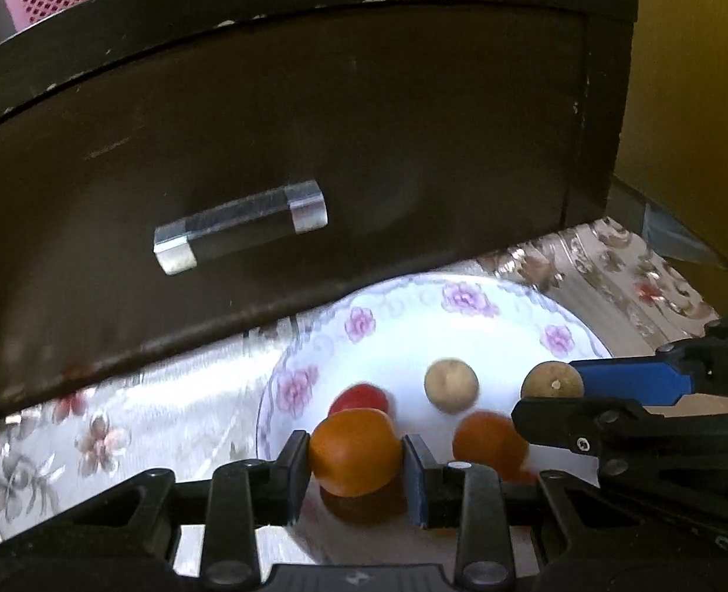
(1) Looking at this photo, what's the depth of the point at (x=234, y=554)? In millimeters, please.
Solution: around 61 millimeters
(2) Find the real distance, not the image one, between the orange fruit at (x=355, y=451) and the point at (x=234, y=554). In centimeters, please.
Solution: around 7.3 centimeters
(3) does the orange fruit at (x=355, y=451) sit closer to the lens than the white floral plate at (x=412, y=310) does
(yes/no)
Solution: yes
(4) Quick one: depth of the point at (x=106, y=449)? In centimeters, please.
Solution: around 21.5 centimeters
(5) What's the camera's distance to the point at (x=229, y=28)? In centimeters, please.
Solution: around 16.1 centimeters
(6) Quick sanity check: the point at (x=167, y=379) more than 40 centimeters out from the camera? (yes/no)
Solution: no
